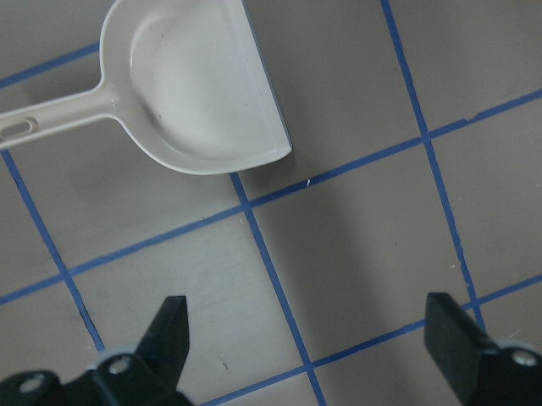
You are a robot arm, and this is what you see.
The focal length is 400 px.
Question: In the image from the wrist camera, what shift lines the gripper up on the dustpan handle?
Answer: 25.9 centimetres left, then 6.7 centimetres up

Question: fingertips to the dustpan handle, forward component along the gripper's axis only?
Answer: 24.0 centimetres

